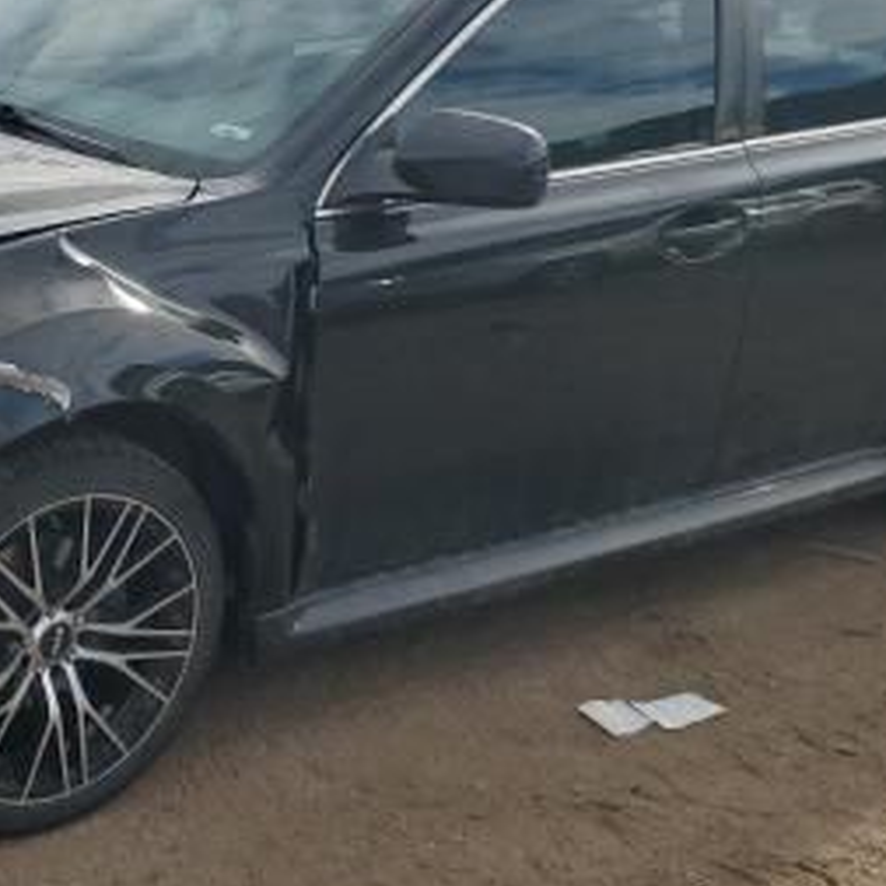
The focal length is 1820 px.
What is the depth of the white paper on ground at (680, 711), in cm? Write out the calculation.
Edges: (644, 717), (721, 704)
Actual span: about 17.4 cm
Apparent span = sqrt((721 - 644)^2 + (717 - 704)^2) = 78 px
Distance = focal length * actual span / apparent span = 1820 * 17.4 / 78 = 406.0 cm
